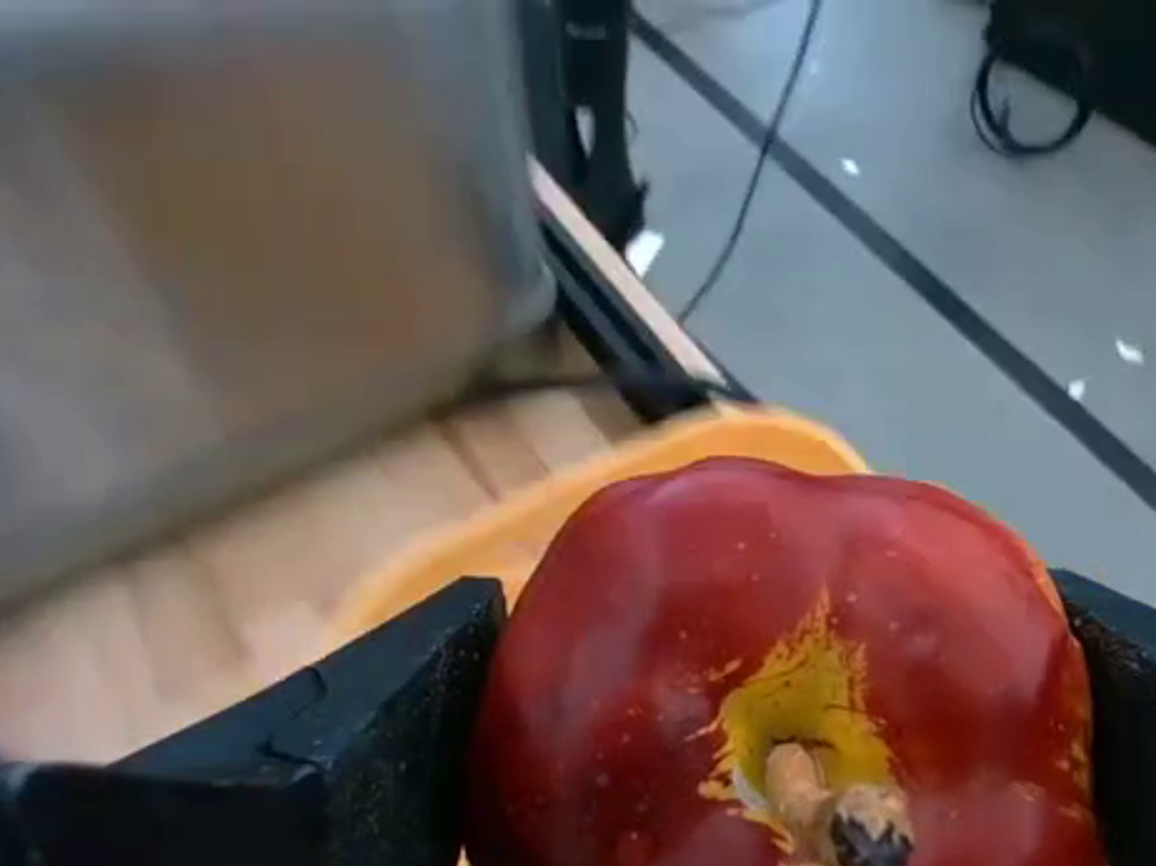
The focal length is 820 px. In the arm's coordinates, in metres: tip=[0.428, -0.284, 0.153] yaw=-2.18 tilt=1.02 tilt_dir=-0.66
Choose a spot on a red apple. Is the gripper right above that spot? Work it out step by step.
Red apple: at (779, 677)
Going straight down, the gripper lands at: (777, 595)
Error right in the image ≈ -0.005 m
Error up in the image ≈ -0.023 m
Image right, in the arm's axes = (cos(yaw), sin(yaw)) = (cos(-2.18), sin(-2.18)) = (-0.572, -0.820)
Image up, in the arm's axes = (-sin(yaw), cos(yaw)) = (0.820, -0.572)
Move = error right * image right + error up * image up = -0.005 * (-0.572, -0.820) + (-0.023) * (0.820, -0.572) = (-0.016, 0.017) m
Goal = tip + move = (0.428, -0.284) + (-0.016, 0.017) = (0.412, -0.267) m
Distance to move = sqrt((-0.016)^2 + 0.017^2) = 0.023 m
Lined up (within 0.02 m)? 0.023 >= 0.02, so no
